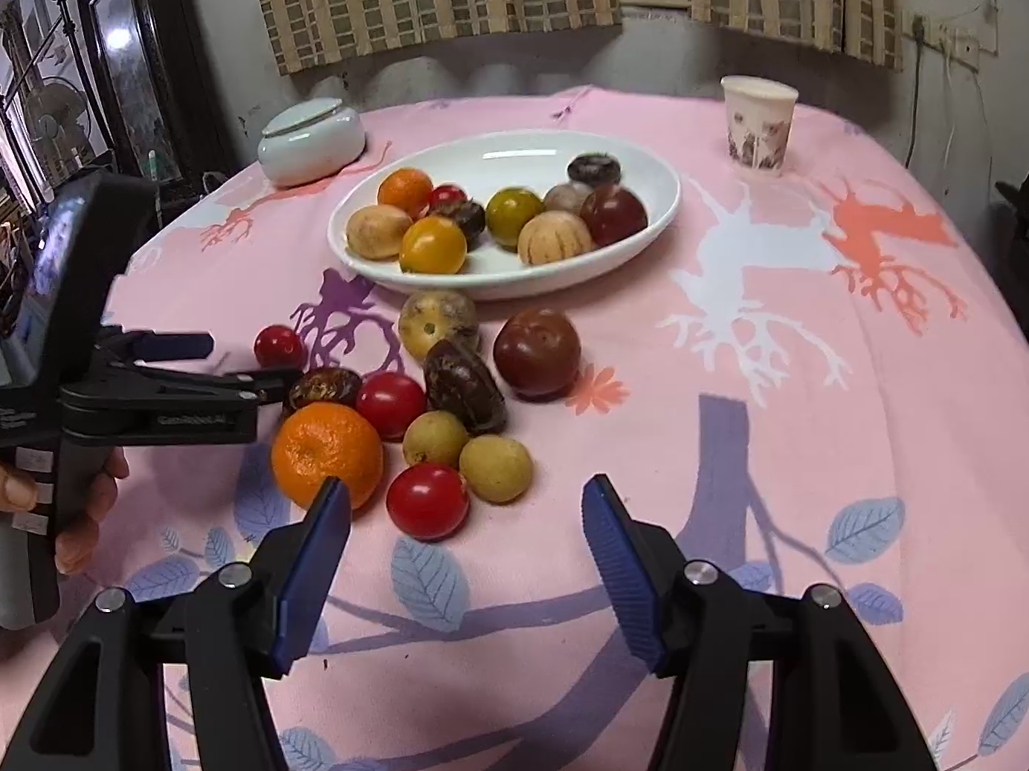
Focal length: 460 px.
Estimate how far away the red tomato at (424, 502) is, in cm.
17.0
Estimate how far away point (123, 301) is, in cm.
37.9
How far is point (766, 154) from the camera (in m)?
0.305
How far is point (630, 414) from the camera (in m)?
0.192
